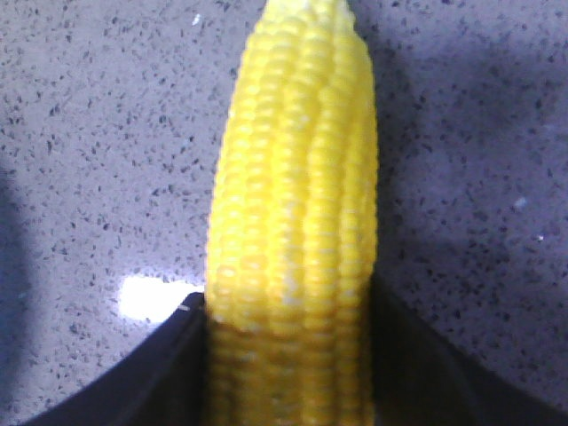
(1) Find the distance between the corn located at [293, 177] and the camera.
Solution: Approximately 102mm.
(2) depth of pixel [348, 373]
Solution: Its depth is about 75mm.
